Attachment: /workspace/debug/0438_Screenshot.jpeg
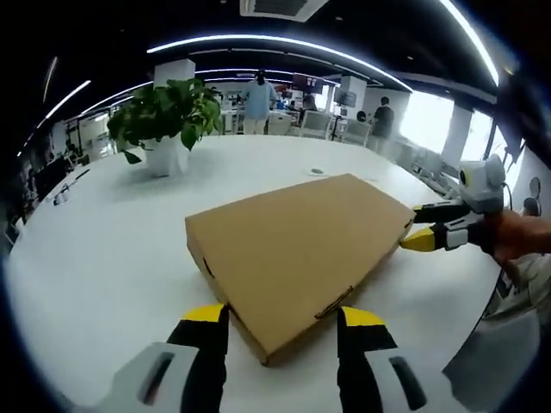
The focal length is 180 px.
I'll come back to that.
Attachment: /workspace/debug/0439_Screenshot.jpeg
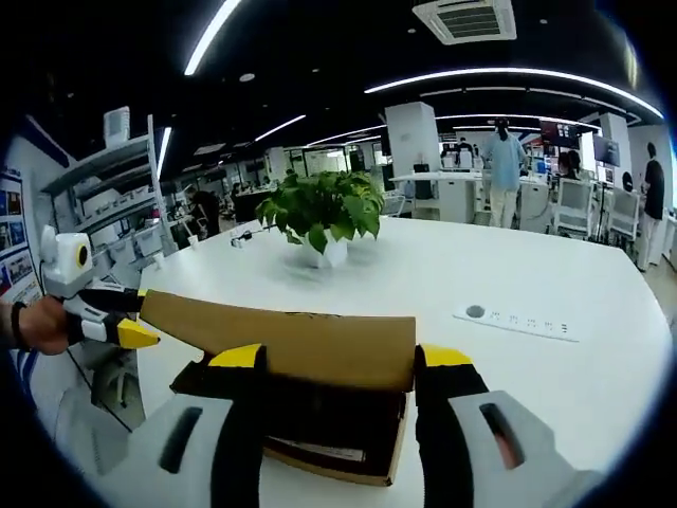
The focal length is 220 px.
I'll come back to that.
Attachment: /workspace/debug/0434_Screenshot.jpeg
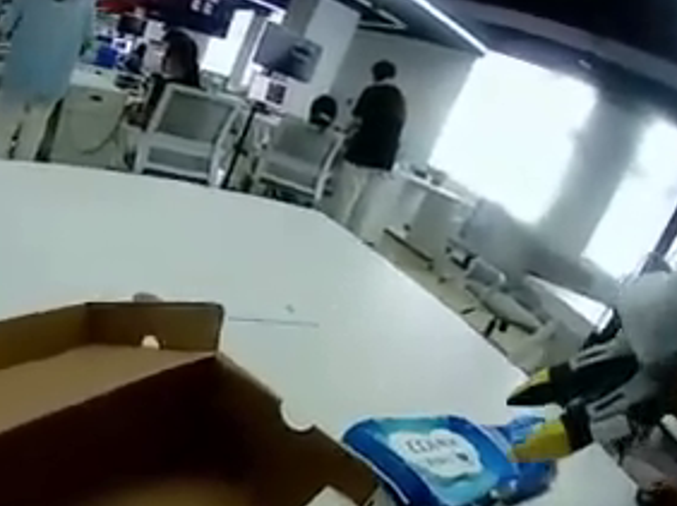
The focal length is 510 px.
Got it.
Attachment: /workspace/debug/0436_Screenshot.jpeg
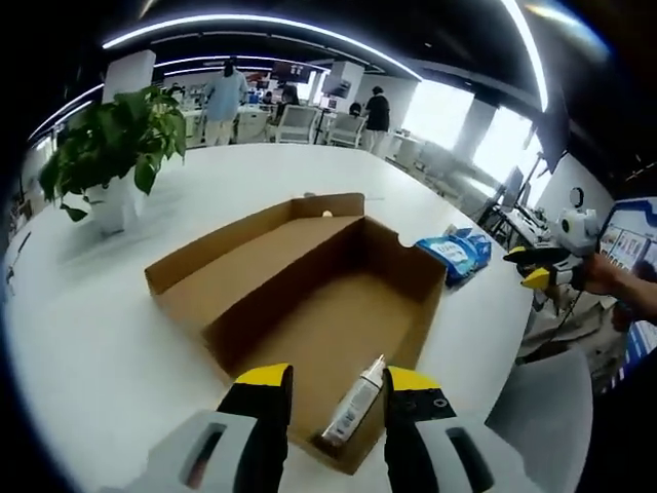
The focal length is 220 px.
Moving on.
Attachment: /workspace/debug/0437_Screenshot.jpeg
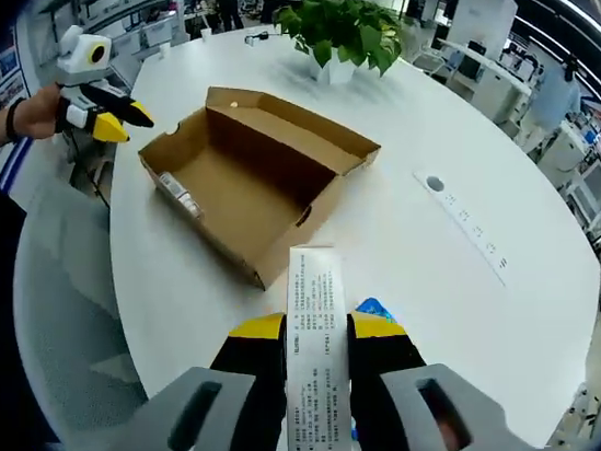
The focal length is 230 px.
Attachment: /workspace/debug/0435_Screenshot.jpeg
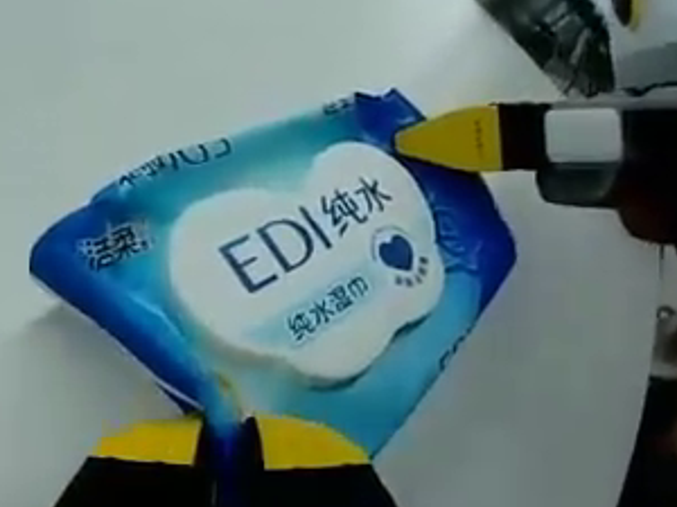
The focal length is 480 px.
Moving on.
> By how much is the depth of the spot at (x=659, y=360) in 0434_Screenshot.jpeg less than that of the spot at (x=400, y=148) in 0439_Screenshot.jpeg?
183.0 in
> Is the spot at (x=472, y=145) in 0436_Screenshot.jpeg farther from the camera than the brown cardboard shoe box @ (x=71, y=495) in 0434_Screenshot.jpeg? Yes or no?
yes
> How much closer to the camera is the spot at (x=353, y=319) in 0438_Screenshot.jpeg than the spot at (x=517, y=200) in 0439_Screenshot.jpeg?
75.0 in
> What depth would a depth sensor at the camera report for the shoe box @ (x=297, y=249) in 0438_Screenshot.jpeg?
5.8 in
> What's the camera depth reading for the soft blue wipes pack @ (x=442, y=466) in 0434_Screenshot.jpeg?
16.7 in
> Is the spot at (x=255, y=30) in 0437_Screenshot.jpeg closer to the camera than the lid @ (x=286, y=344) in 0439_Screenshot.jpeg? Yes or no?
no
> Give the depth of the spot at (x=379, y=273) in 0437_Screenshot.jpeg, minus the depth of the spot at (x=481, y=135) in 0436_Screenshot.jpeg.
-103.7 in
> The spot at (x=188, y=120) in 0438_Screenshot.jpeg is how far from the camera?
14.8 in
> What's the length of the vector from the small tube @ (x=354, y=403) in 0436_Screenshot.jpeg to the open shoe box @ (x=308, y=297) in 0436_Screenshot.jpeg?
6.3 in
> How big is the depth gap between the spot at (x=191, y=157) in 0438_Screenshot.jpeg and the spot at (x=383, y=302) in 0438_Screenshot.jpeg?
14.6 in
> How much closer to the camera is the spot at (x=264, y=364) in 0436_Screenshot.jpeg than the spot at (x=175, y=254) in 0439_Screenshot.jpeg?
40.3 in
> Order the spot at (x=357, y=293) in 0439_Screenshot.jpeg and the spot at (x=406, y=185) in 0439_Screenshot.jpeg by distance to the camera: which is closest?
the spot at (x=357, y=293) in 0439_Screenshot.jpeg
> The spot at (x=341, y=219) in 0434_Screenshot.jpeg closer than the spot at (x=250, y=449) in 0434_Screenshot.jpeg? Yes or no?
no
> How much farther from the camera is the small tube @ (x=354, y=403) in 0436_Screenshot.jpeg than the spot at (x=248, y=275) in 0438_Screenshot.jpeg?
2.3 in
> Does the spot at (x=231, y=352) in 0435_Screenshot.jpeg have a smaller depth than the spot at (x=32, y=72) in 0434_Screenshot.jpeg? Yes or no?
yes
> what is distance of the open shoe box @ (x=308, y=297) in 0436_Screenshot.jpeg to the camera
11.8 in
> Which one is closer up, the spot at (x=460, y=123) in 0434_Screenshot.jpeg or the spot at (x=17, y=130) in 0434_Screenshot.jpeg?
the spot at (x=17, y=130) in 0434_Screenshot.jpeg
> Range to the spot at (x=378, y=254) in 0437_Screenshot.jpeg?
12.6 in
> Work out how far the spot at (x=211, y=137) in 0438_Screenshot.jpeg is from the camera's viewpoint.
34.3 in
